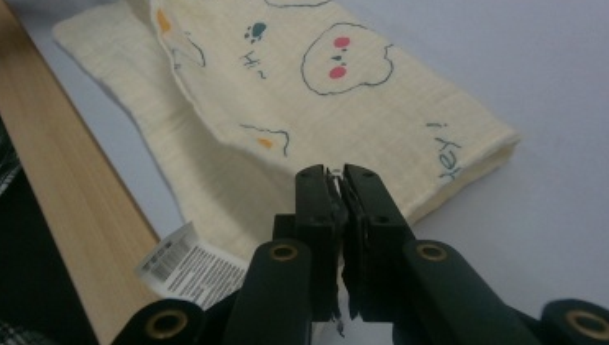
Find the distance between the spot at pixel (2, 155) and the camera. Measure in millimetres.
342 millimeters.
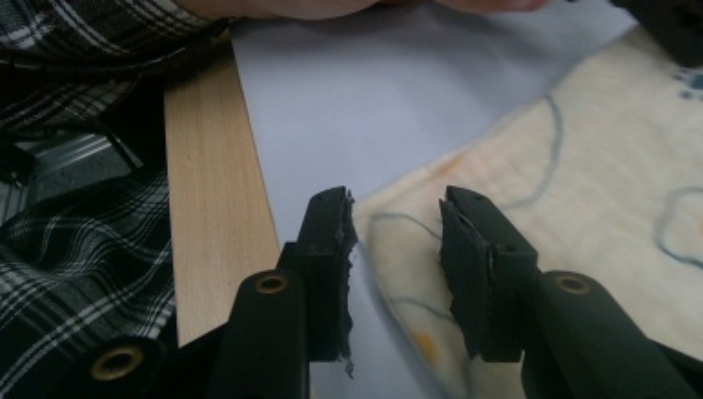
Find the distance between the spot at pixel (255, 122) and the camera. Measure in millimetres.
173 millimeters.
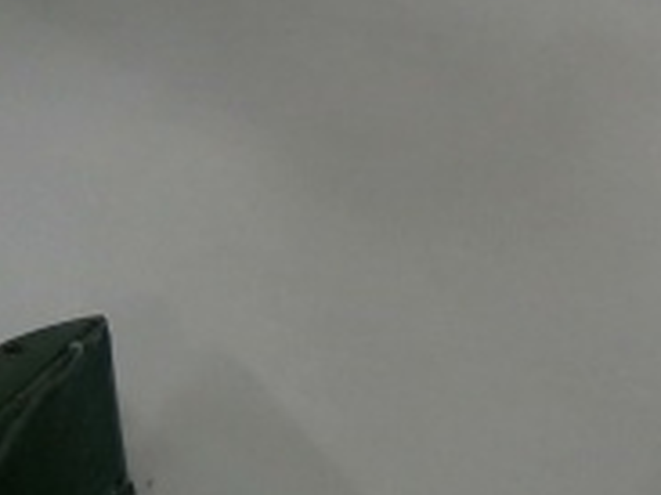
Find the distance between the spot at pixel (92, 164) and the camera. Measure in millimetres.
142 millimeters.
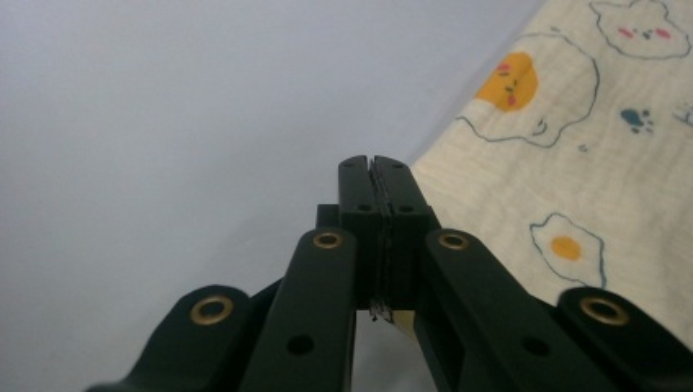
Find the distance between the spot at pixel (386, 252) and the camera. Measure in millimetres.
87 millimeters.
